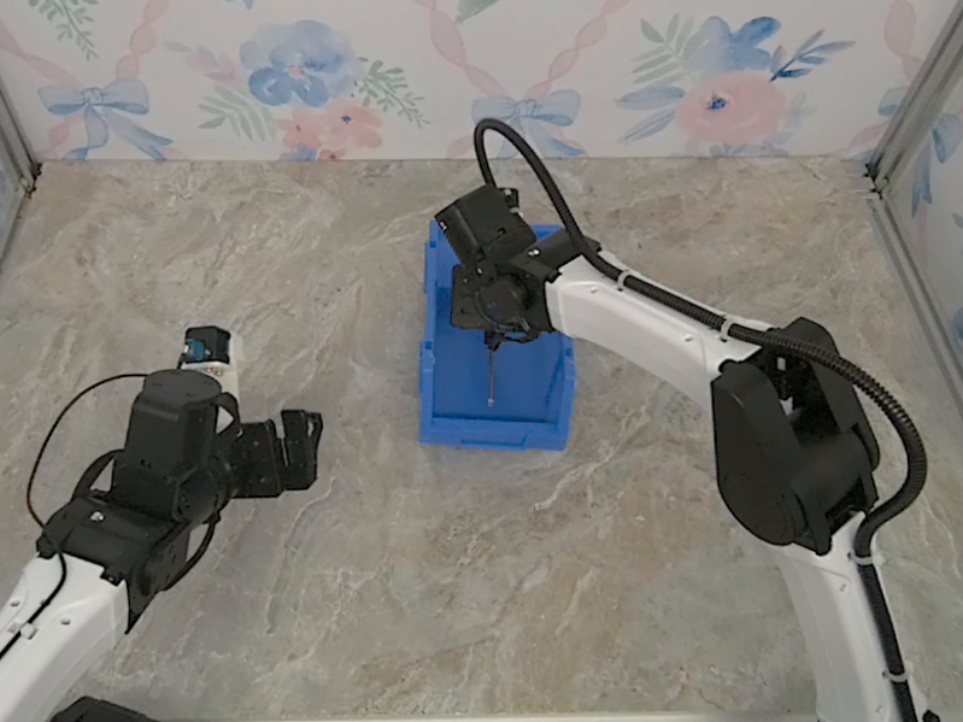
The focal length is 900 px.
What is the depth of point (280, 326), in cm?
106.8
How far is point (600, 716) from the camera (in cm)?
80.9
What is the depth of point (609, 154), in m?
1.25
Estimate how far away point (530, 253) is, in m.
0.75
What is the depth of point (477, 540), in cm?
90.6
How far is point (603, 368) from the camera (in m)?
1.03
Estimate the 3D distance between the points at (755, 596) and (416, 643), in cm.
33.1
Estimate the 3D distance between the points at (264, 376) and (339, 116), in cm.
37.7
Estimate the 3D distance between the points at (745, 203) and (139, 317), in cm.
78.8
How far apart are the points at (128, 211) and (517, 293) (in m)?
0.64
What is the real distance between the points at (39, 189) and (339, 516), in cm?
62.8
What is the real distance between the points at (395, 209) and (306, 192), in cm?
12.3
